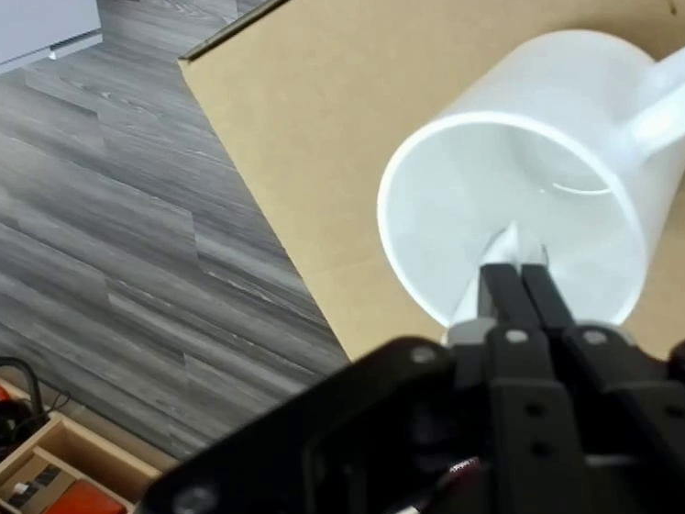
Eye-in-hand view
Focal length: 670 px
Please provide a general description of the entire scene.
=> A black robotic gripper holds something white at the opening of a white mug, which lies on its side on a brown cardboard surface. Grey wood-look flooring is visible to the left. A wooden box with compartments, containing orange and dark items, appears in the lower-left corner.
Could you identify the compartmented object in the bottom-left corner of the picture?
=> A wooden box or tray
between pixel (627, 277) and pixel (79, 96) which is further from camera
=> Pixel (79, 96).
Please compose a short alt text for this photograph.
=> A black gripper reaches towards the open end of a white mug resting on cardboard.
